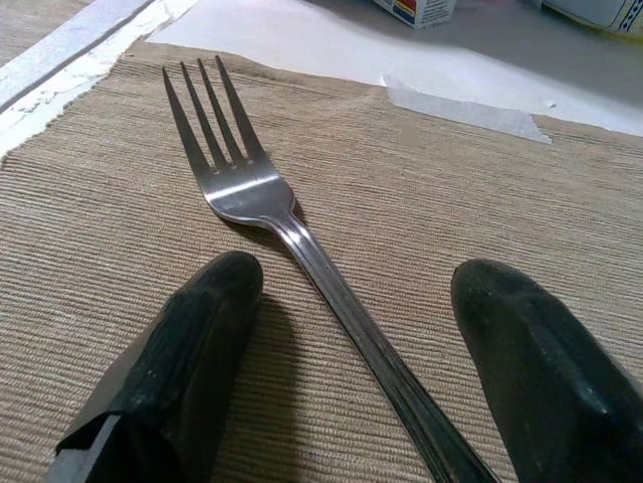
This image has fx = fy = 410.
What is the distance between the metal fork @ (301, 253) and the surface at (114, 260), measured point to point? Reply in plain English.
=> Roughly 2.0 in in a straight line.
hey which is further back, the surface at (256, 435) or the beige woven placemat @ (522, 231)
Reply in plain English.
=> The beige woven placemat @ (522, 231) is farther.
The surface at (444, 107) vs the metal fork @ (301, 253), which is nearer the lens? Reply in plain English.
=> Pretty sure it's the metal fork @ (301, 253).
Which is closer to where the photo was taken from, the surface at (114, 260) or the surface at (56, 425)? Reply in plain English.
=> The closer one is the surface at (56, 425).
